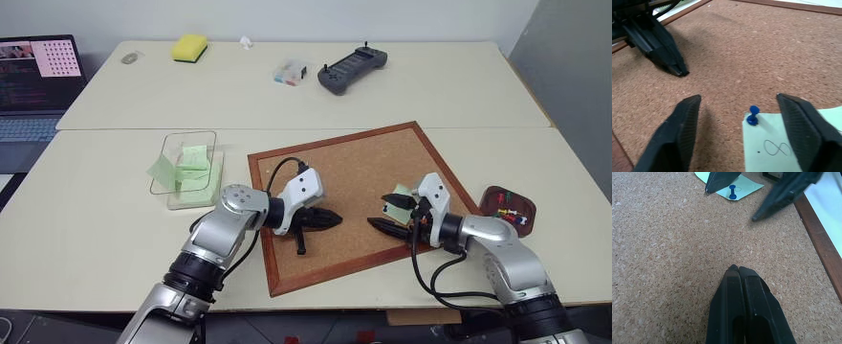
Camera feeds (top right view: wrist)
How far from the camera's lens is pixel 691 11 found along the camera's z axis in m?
0.251

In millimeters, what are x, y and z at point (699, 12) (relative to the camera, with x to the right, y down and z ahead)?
(-44, -127, 243)

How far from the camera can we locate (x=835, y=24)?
16.6 centimetres

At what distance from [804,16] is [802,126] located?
176 millimetres

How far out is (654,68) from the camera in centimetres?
15.5

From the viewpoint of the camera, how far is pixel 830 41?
14.6cm

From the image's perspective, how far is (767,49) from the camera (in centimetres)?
15.1

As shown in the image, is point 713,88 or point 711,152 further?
point 713,88

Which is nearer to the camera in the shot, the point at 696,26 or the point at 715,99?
the point at 715,99

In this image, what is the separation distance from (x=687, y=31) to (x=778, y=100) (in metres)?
0.161

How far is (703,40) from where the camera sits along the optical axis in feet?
0.591

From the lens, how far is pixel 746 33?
0.178m

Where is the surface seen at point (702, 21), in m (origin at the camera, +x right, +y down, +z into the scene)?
(-0.035, -0.098, 0.216)

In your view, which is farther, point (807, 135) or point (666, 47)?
point (666, 47)

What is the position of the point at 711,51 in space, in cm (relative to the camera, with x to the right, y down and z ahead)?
(-1.5, -3.8, 16.1)

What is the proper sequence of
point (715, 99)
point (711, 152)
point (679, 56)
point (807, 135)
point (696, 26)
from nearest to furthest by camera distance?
1. point (807, 135)
2. point (711, 152)
3. point (715, 99)
4. point (679, 56)
5. point (696, 26)

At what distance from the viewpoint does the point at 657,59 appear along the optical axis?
13.3 cm

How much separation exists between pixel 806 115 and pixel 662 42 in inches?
5.15

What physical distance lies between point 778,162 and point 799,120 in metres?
0.028

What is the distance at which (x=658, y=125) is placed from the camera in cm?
10.7

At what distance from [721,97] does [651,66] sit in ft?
0.311

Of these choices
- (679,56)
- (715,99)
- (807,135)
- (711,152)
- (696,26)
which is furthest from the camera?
(696,26)
